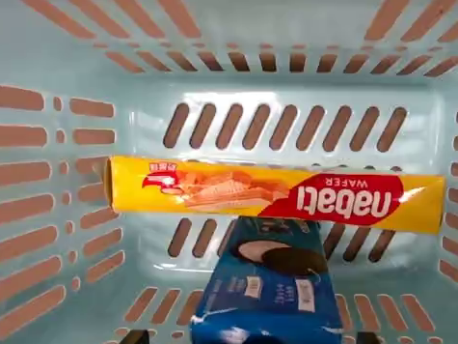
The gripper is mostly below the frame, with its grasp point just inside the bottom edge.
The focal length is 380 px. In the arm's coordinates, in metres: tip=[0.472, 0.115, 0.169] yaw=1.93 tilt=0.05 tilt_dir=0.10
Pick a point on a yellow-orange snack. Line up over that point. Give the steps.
Yellow-orange snack: at (393, 202)
Going straight down, the gripper lands at: (254, 339)
Error right in the picture ≈ 0.075 m
Error up in the picture ≈ 0.048 m
Picture right, in the arm's axes = (cos(yaw), sin(yaw)) = (cos(1.93), sin(1.93)) = (-0.352, 0.936)
Picture up, in the arm's axes = (-sin(yaw), cos(yaw)) = (-0.936, -0.352)
Move = error right × picture right + error up × picture up = 0.075 × (-0.352, 0.936) + 0.048 × (-0.936, -0.352) = (-0.071, 0.053) m
Goal = tip + move = (0.472, 0.115) + (-0.071, 0.053) = (0.401, 0.168) m
Length of the move = √((-0.071)² + 0.053²) = 0.089 m
Lined up before the move (within 0.02 m)? 0.089 ≥ 0.02, so no
